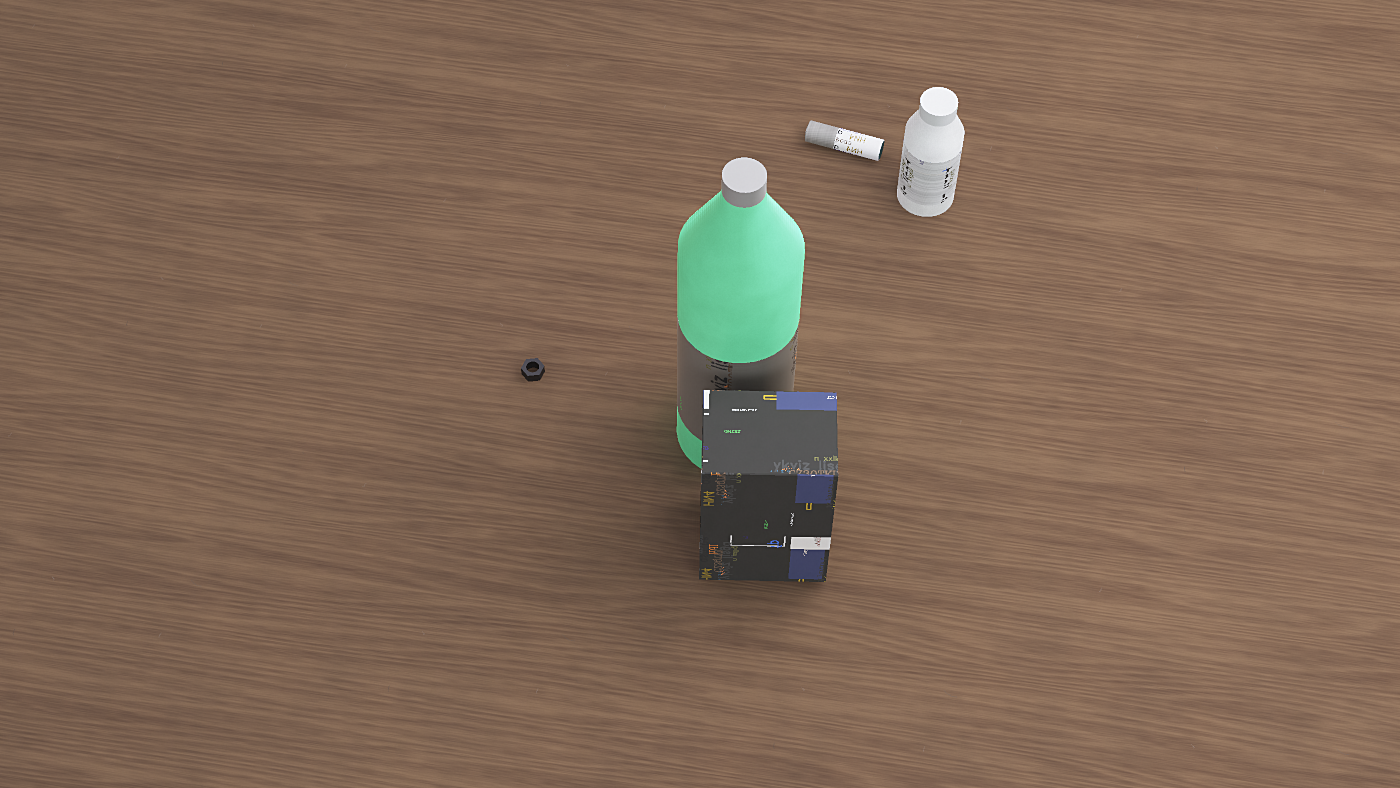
Q: Compute the norm of the vector from the nut located at 532,364 to the battery located at 844,140. Report lengths in m. Number only.
A: 0.34
Q: What distance is there between the bottle located at 736,297 and the point at 779,229 in m? Number only.
A: 0.05
Q: what is distance of the battery located at 844,140 to the camera
Report lengths in m. Number only.
A: 1.89
Q: How much extra depth does the nut located at 532,364 have over the bottle located at 736,297 in m? Number only.
A: 0.24
